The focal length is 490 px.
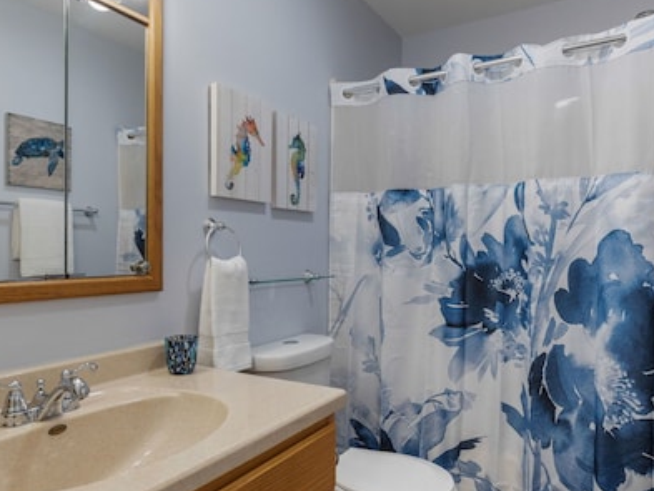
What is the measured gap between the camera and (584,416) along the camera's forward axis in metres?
1.73

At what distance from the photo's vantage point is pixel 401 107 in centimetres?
215

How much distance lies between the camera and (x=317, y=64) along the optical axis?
2130 mm

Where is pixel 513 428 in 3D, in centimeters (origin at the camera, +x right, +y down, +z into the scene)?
(72, 71, 187)

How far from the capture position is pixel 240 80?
1.68 meters

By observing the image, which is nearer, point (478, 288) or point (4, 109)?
point (4, 109)

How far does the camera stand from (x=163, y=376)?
1.29 m

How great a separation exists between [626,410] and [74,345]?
173 cm

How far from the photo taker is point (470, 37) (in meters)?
2.72

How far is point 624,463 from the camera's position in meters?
1.65

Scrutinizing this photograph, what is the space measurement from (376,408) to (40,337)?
1469mm

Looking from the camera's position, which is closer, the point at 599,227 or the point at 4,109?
the point at 4,109

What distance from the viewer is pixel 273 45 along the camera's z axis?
1.86 m

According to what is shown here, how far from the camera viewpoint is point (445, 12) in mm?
2594

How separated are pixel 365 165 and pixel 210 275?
1.03 meters

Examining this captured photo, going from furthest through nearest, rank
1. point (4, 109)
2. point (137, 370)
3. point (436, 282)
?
point (436, 282), point (137, 370), point (4, 109)

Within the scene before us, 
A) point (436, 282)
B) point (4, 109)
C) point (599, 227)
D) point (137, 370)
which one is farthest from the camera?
point (436, 282)

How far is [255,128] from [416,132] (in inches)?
29.7

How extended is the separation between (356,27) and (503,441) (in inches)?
78.9

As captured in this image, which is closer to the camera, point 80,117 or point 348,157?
point 80,117

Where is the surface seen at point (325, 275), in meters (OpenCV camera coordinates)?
(-0.01, 0.14, 2.20)

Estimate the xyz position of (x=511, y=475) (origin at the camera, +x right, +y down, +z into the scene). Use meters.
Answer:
(0.72, 0.89, 1.87)

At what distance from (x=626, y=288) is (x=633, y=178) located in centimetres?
38
